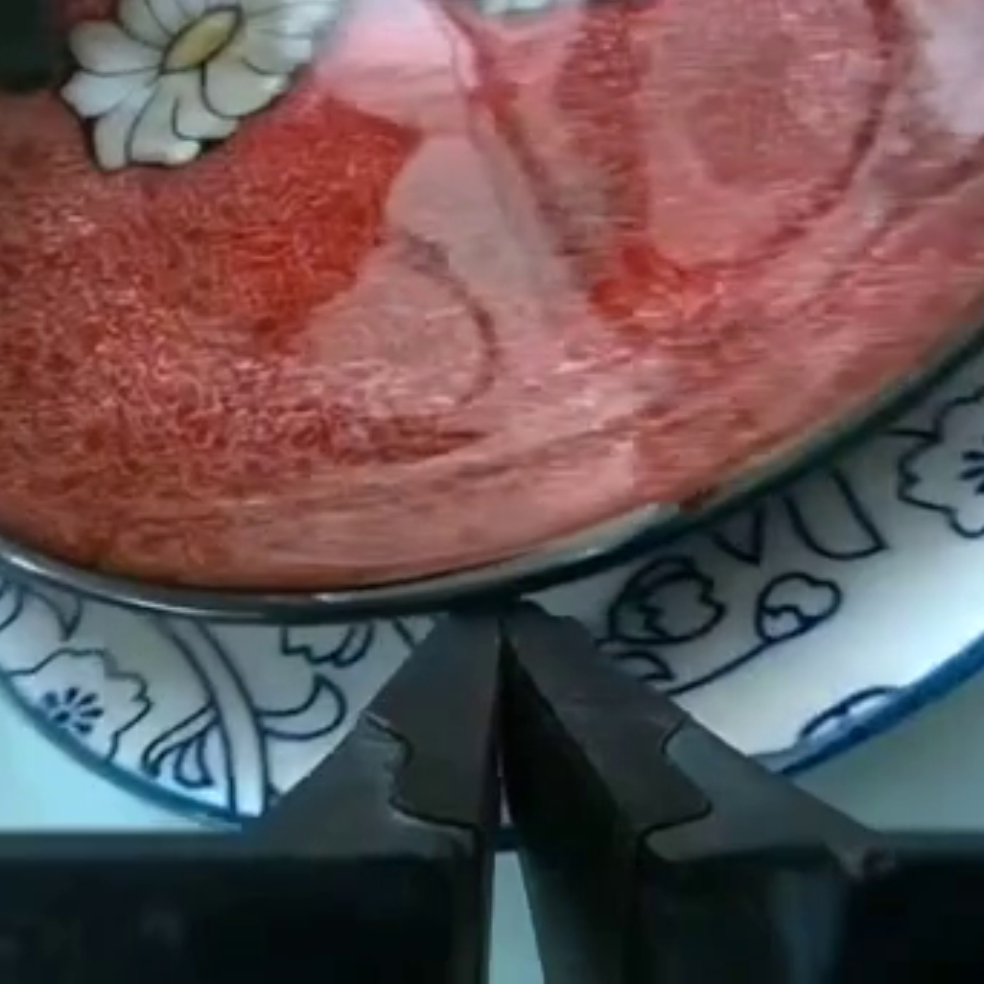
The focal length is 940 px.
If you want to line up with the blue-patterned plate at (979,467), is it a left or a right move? For the blue-patterned plate at (979,467), it's right.
